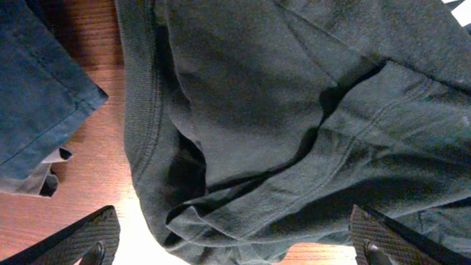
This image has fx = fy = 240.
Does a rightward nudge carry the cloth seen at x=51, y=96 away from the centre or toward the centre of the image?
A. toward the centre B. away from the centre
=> A
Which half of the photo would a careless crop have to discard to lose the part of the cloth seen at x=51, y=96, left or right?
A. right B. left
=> B
